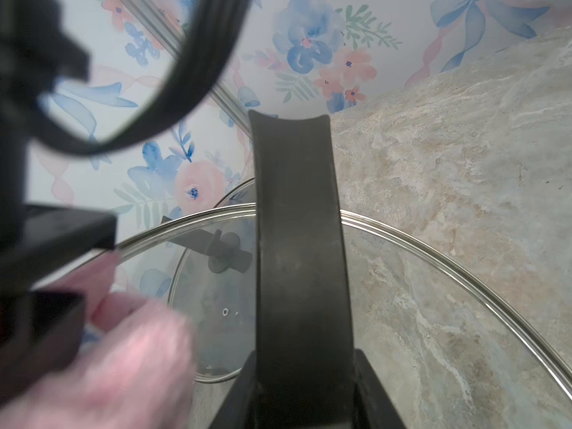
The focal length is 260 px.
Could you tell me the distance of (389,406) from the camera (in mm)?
64

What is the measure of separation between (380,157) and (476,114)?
15.4 cm

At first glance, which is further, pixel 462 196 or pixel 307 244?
pixel 462 196

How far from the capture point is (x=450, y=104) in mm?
414

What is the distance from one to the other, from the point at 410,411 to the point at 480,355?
0.091 metres

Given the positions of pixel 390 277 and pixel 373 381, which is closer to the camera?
pixel 373 381

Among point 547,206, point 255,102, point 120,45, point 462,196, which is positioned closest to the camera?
point 547,206

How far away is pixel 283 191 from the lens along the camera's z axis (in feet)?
0.300

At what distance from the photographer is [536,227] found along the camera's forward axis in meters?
0.267

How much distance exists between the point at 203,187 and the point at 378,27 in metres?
0.507

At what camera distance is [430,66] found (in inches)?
20.28

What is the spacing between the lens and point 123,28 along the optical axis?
56.2cm

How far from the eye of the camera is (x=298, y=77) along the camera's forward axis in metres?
0.633

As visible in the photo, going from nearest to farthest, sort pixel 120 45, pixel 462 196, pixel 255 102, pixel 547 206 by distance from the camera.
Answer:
pixel 547 206 → pixel 462 196 → pixel 120 45 → pixel 255 102

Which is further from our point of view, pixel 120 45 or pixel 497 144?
pixel 120 45

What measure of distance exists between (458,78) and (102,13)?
684 mm

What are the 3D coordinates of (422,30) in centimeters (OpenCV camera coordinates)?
(26.1, -32.6, 46.9)

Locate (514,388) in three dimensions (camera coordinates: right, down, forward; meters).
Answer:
(0.211, 0.150, 0.223)

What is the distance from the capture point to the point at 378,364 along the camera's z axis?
304mm

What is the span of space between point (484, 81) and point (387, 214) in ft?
0.858

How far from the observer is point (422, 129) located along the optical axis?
0.426 metres

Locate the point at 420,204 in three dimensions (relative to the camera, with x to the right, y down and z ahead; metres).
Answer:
(0.197, -0.013, 0.365)

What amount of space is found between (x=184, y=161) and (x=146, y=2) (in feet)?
1.029
